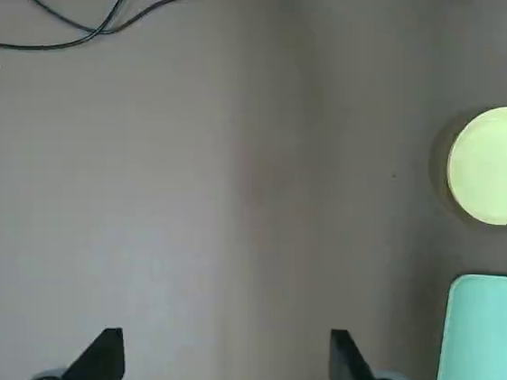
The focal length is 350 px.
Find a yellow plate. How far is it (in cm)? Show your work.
Position in the image: (496, 165)
Edge pixels: (491, 110), (491, 224)
Size in pixels = 224 − 110 = 114 px
Actual size ≈ 18.1 cm
Depth = focal length × actual size ÷ size in pixels = 350 × 18.1 ÷ 114 = 55.6 cm
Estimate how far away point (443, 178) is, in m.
0.567
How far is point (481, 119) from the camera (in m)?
0.549
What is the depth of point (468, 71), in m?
0.555
